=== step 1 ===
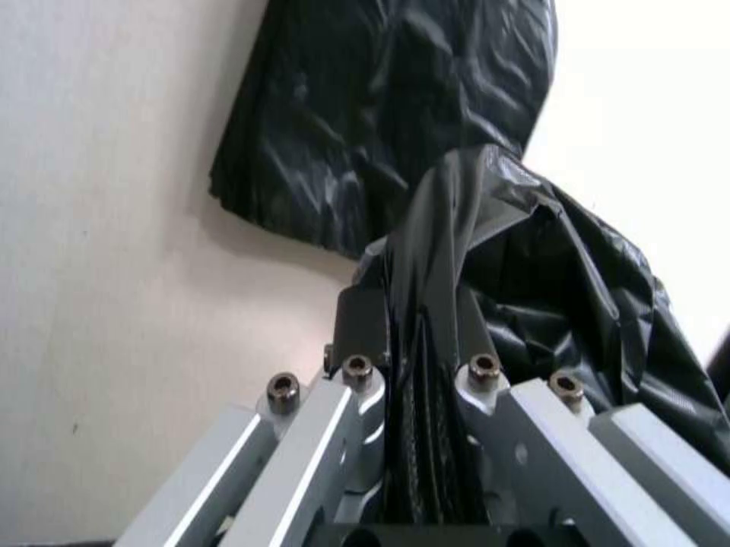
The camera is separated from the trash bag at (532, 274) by 6.8 inches.
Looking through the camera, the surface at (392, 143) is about 14.8 inches away.
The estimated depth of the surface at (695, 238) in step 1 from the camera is 31.9 inches.
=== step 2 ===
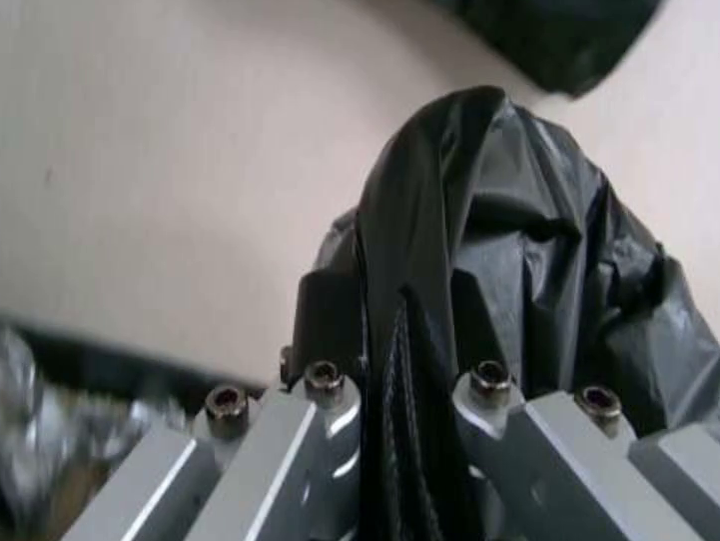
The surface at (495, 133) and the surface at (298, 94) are 9.9 inches apart.
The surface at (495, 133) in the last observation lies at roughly 6.0 inches from the camera.
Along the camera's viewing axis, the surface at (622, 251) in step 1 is 7.5 inches out.
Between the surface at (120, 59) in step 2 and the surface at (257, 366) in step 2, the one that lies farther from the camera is the surface at (257, 366) in step 2.
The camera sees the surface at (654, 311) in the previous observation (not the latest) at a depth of 7.6 inches.
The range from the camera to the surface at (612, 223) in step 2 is 7.2 inches.
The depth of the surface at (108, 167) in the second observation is 14.1 inches.
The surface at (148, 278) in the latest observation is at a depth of 16.1 inches.
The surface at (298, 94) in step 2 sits 14.9 inches from the camera.
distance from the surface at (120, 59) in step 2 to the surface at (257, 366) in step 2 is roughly 9.9 inches
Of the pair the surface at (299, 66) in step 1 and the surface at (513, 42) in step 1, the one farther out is the surface at (513, 42) in step 1.
